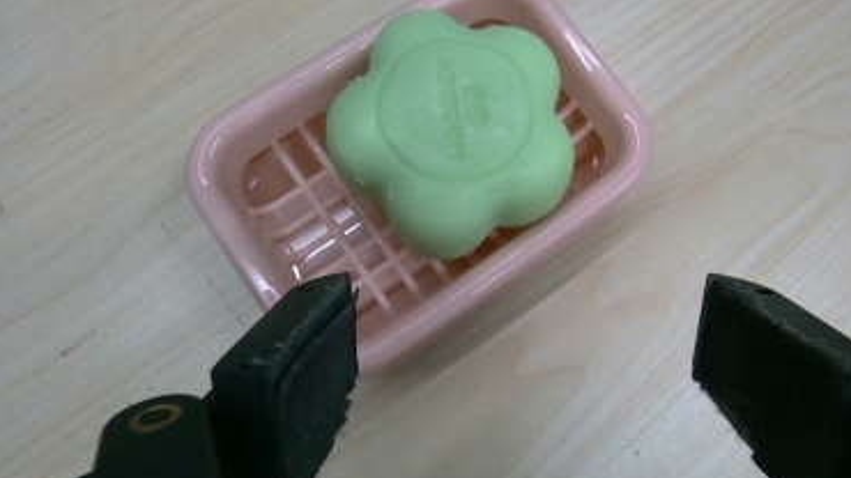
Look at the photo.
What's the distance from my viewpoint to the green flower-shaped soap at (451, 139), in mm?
Around 122 millimetres
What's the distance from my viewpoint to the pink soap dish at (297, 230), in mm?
Around 156 millimetres
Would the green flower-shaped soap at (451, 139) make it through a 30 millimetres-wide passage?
No
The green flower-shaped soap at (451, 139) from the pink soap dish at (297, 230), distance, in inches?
Around 2.5 inches
